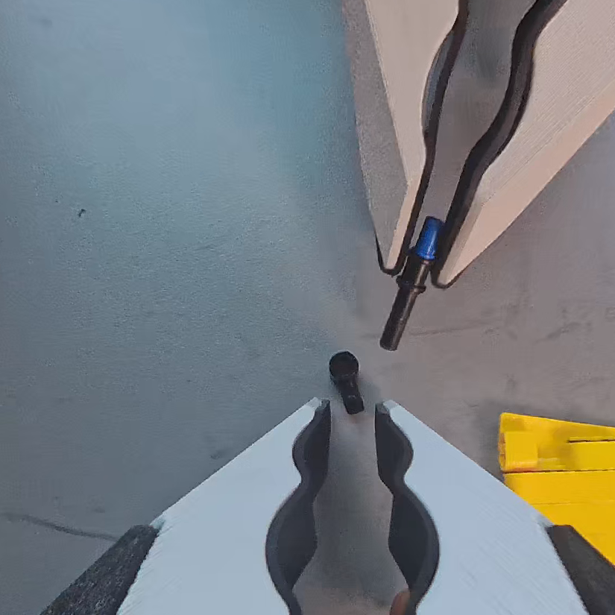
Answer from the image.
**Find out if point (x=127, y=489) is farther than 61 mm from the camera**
Yes

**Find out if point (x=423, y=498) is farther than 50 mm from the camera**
Yes

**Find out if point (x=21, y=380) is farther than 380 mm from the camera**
No

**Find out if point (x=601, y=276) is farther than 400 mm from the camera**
No

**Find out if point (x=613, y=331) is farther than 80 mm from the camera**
Yes

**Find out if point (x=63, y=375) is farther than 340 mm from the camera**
No

